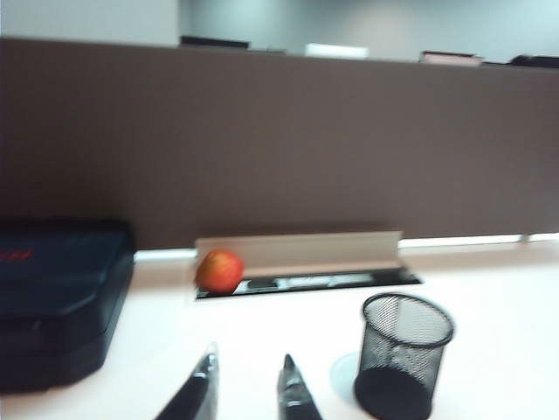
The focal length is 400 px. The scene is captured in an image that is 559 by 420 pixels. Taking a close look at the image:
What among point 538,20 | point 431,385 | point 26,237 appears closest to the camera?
point 431,385

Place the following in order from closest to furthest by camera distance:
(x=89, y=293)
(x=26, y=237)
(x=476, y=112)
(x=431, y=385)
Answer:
(x=431, y=385) < (x=89, y=293) < (x=26, y=237) < (x=476, y=112)

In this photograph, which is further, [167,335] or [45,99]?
[45,99]

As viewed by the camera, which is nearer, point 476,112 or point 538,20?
point 476,112

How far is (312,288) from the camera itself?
637 millimetres

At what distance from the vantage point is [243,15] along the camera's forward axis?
12.232 ft

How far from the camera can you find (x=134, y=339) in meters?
0.50

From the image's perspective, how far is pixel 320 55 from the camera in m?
0.63

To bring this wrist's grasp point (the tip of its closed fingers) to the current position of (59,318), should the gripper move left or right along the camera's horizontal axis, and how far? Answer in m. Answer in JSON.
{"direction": "left", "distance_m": 0.215}

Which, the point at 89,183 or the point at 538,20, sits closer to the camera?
the point at 89,183

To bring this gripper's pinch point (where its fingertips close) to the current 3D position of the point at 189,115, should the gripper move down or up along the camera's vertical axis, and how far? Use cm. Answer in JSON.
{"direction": "up", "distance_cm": 18.4}

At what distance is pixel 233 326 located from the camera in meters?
0.53

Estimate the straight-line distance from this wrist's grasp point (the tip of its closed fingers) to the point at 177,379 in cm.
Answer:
38.9

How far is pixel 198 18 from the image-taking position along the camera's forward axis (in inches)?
144.69

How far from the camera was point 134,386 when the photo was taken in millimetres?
425

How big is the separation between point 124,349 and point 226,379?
13.6 cm

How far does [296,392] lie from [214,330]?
0.46 meters

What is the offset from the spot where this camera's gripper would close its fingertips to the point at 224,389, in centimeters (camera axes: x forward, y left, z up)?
(33.0, 5.7, -15.3)

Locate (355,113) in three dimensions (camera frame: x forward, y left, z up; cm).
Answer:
(65.7, -11.3, 16.2)

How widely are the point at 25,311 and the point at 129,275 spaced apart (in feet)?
0.71

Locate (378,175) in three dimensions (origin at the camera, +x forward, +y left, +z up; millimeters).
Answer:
(713, -165, 64)

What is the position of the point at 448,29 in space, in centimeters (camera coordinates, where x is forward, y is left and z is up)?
(402.8, -163.1, 183.5)

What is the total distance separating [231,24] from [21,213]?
3.59m

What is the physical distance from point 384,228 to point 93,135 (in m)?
0.52

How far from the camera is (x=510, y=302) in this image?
24.66 inches

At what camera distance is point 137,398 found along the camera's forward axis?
1.344 feet

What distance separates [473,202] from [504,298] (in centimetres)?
21.5
